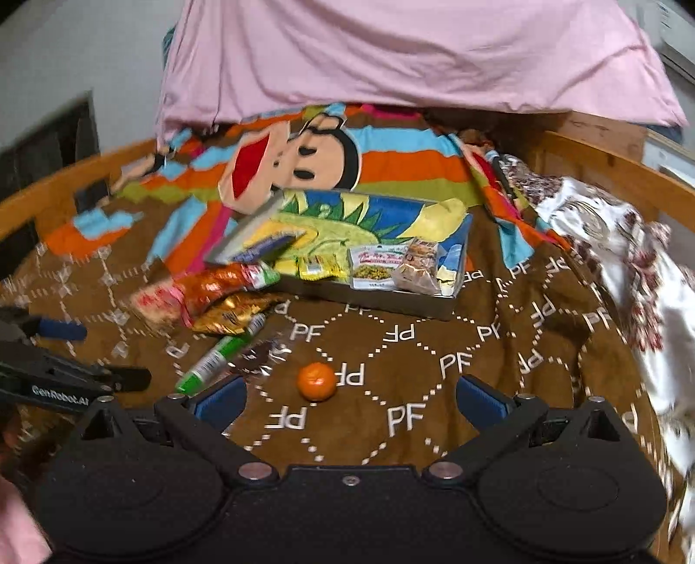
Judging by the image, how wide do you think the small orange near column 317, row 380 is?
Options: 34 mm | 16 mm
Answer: 34 mm
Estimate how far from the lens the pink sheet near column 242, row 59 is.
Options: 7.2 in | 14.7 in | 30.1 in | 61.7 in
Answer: 30.1 in
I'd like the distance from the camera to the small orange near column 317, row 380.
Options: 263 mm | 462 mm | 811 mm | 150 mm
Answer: 263 mm
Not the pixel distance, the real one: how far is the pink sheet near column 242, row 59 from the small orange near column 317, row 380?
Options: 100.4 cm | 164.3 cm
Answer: 100.4 cm
